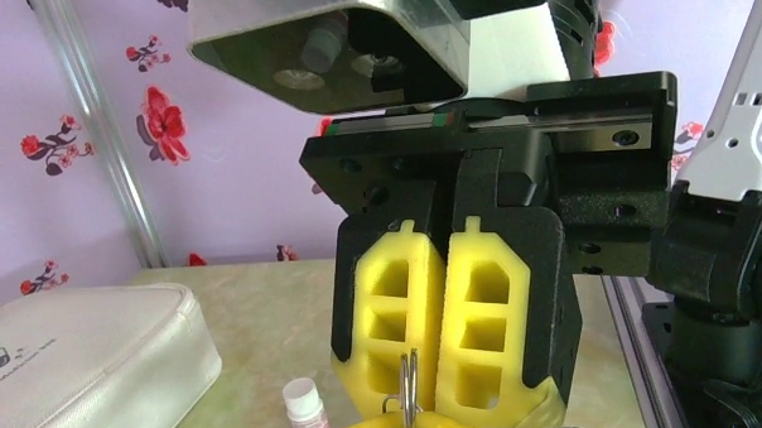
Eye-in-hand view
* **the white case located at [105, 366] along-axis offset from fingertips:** 22 centimetres.
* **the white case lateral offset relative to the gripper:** Left 24 centimetres.
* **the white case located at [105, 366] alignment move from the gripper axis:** Left 24 centimetres, down 19 centimetres.
